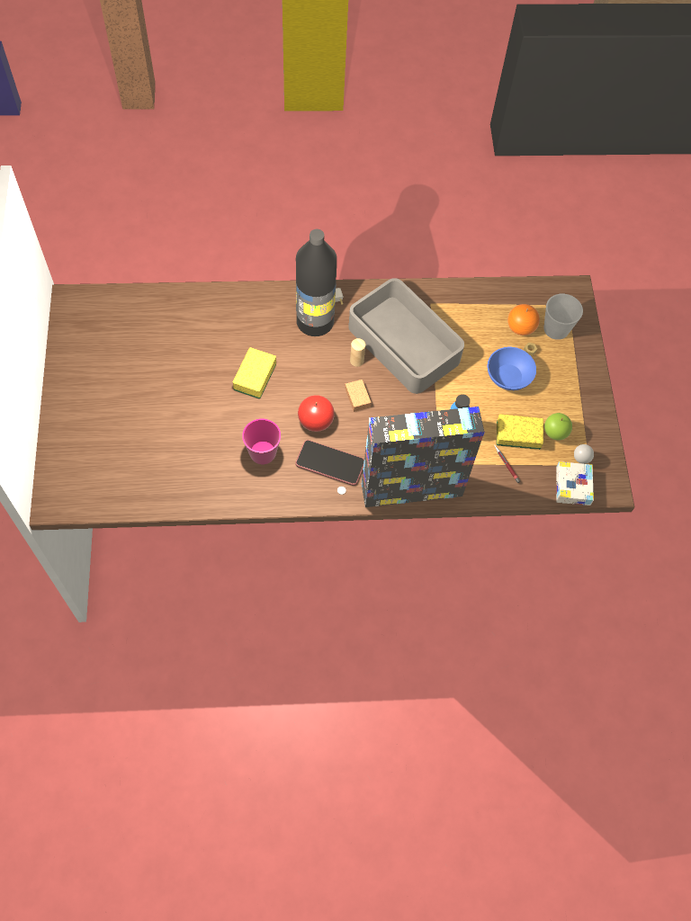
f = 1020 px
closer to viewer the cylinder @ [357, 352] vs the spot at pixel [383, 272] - the cylinder @ [357, 352]
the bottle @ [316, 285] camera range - 2.17m
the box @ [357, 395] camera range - 2.25m
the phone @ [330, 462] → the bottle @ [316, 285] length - 0.38m
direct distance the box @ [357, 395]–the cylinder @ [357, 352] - 0.10m
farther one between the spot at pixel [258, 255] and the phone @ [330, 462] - the spot at pixel [258, 255]
